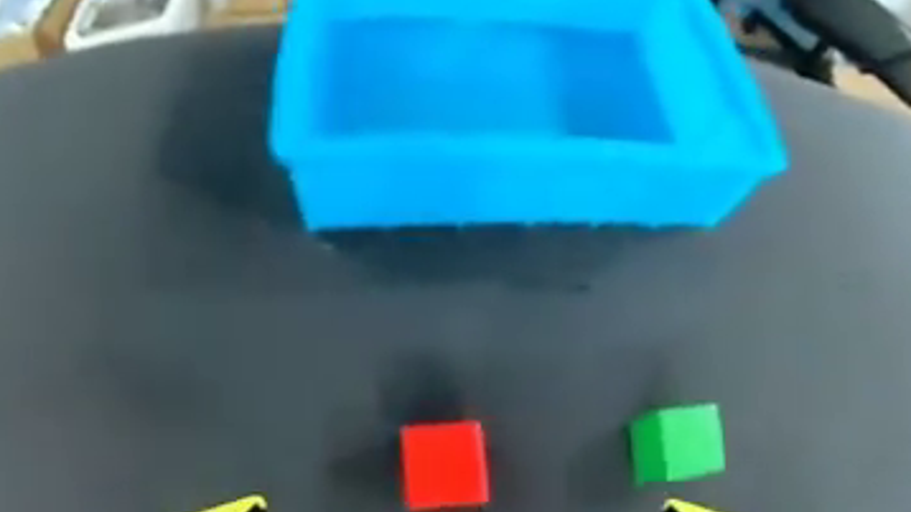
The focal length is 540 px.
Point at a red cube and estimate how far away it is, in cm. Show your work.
Location: (444, 457)
Edges: (443, 424), (447, 508)
Apparent size = √((447 - 443)² + (508 - 424)²) = 84 px
True size ≈ 3.2 cm
Distance from the camera = focal length × true size / apparent size = 540 × 3.2 / 84 = 20.6 cm
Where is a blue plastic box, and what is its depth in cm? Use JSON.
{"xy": [477, 75], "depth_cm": 29.4}
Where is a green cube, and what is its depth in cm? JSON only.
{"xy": [675, 444], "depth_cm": 20.7}
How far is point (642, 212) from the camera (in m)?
0.260
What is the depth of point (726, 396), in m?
0.248
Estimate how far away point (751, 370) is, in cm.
25.5
